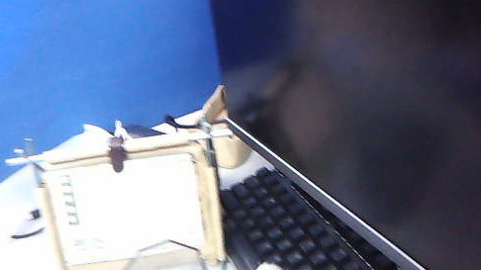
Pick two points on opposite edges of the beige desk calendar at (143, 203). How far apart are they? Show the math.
Real size ≈ 19.7 cm
Edges: (45, 217), (217, 194)
Apparent size = √((217 - 45)² + (217 - 194)²) = 174 px
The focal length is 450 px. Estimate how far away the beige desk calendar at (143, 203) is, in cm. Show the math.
Distance = focal length · real size / apparent size = 450 · 19.7 / 174 = 50.9 cm
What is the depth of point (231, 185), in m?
0.629
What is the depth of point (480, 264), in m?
0.278
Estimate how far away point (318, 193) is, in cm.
40.9
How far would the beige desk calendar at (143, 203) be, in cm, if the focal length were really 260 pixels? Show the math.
Distance = focal length · real size / apparent size = 260 · 19.7 / 174 = 29.4 cm
